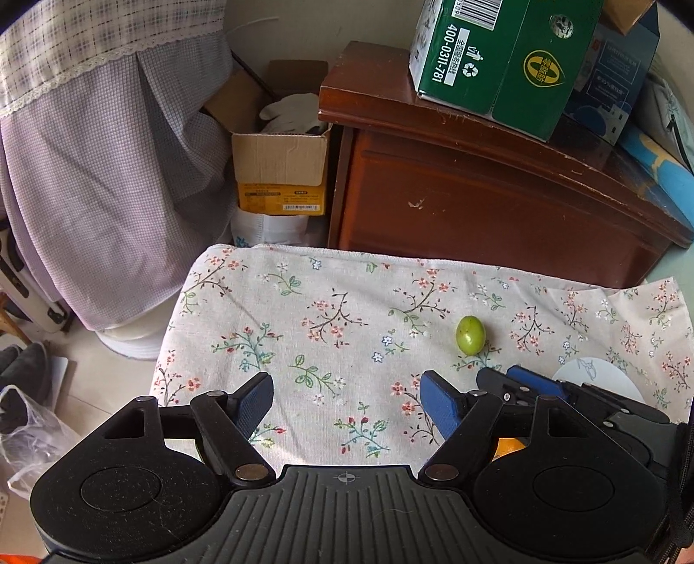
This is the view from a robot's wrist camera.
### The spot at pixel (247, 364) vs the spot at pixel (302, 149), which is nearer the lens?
the spot at pixel (247, 364)

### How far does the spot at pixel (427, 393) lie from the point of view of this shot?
roughly 13.4 centimetres

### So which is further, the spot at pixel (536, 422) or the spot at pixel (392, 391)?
the spot at pixel (392, 391)

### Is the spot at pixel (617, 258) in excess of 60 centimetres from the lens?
nope

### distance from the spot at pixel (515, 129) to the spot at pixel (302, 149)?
roughly 25.9 centimetres

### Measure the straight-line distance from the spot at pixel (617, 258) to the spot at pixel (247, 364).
roughly 43.8 centimetres

